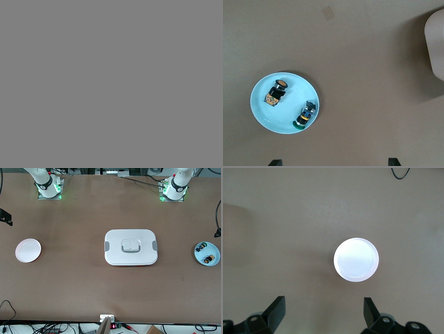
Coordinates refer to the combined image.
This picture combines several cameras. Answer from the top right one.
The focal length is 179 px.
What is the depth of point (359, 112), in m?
0.552
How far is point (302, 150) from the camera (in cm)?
57.2
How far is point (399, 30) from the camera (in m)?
0.485
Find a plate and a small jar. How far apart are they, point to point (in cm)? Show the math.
Plate: pixel (261, 112), depth ≈ 51.2 cm
Small jar: pixel (275, 95), depth ≈ 47.2 cm
Difference across the image ≈ 7.4 cm
Depth difference = 51.2 - 47.2 = 4.0 cm
Distance = √(difference across the image² + depth difference²) = √(7.4² + 4.0²) = 8.4 cm
